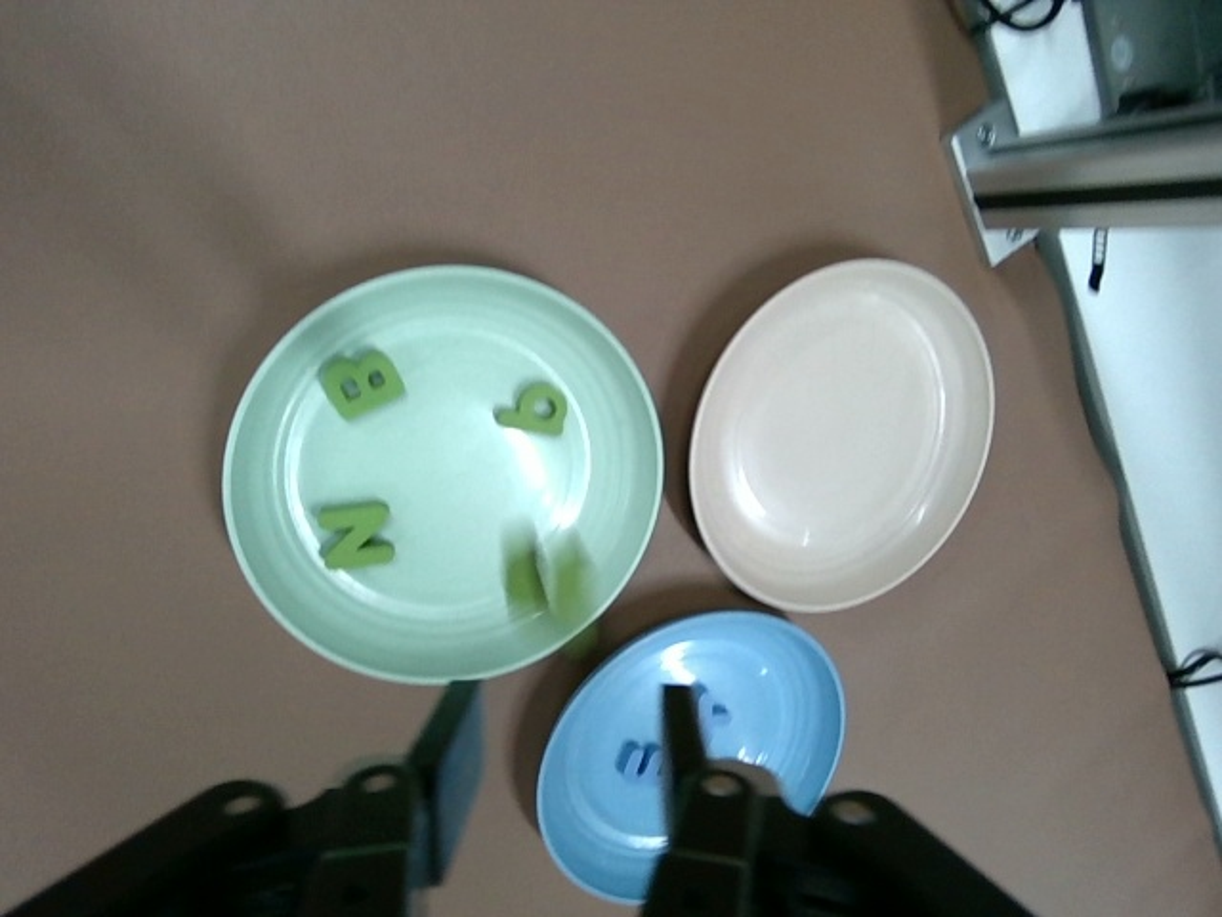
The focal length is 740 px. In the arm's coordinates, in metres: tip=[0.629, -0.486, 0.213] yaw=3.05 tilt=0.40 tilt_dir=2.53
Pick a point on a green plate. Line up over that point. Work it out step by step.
Green plate: pixel (443, 486)
Going straight down, the gripper lands at: (443, 484)
Gap right in the picture ≈ 0.000 m
Gap up in the picture ≈ -0.001 m
Picture right, in the arm's axes = (cos(yaw), sin(yaw)) = (cos(3.05), sin(3.05)) = (-0.996, 0.091)
Picture up, in the arm's axes = (-sin(yaw), cos(yaw)) = (-0.091, -0.996)
Move = gap right × picture right + gap up × picture up = 0.000 × (-0.996, 0.091) + (-0.001) × (-0.091, -0.996) = (0.000, 0.001) m
Goal = tip + move = (0.629, -0.486) + (0.000, 0.001) = (0.629, -0.485) m
Distance to move = √(0.000² + 0.001²) = 0.001 m
Lined up before moving (within 0.02 m)? 0.001 < 0.02, so yes
